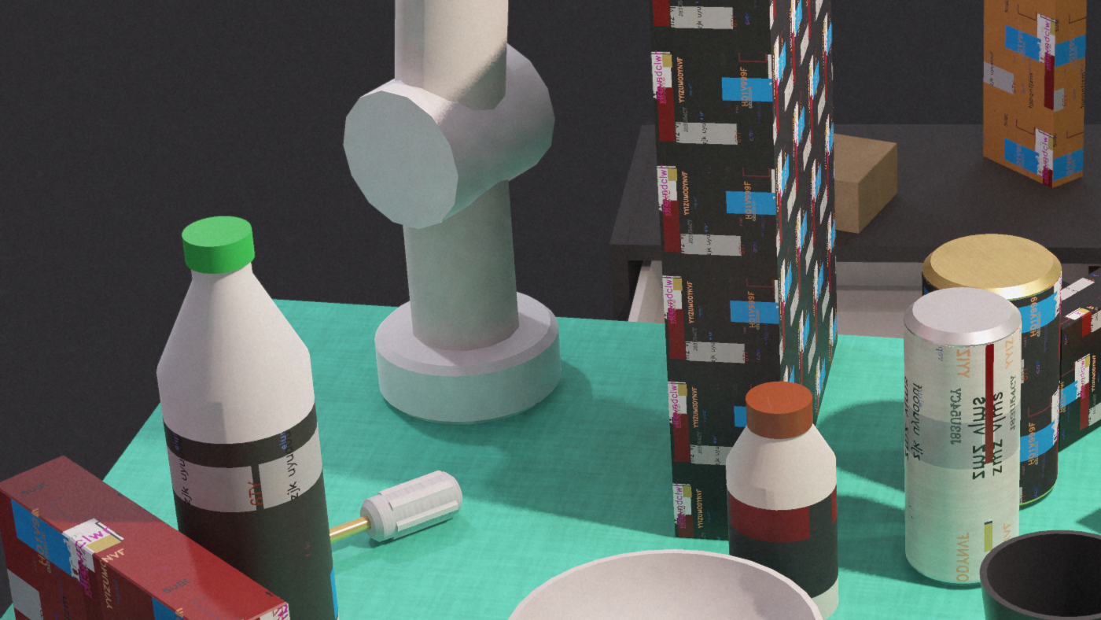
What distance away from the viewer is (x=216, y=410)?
50.41 inches

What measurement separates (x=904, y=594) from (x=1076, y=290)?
205 millimetres

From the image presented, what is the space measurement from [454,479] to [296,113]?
2812mm

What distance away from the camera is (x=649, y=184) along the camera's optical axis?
2.784 metres

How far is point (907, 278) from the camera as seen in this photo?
2.765 meters

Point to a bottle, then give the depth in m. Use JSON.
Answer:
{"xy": [785, 492], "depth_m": 1.328}

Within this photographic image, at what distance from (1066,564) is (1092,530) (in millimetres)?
169

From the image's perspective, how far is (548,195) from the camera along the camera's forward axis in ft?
12.909

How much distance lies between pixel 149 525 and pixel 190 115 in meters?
2.987

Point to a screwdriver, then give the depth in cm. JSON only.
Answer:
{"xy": [405, 508], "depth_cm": 144.4}

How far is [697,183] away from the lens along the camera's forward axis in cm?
134.7

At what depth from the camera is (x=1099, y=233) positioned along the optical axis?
2.635 metres

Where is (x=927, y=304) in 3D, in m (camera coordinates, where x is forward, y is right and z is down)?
(1.351, 0.172, -0.003)

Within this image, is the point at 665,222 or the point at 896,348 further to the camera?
the point at 896,348

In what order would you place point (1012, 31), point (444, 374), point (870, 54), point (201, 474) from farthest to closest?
point (870, 54) > point (1012, 31) > point (444, 374) > point (201, 474)

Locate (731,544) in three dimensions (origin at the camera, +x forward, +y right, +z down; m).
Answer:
(1.361, 0.083, 0.108)

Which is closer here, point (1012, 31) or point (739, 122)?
point (739, 122)

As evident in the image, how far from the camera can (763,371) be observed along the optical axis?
1385mm

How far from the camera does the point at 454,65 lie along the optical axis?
147.2 cm
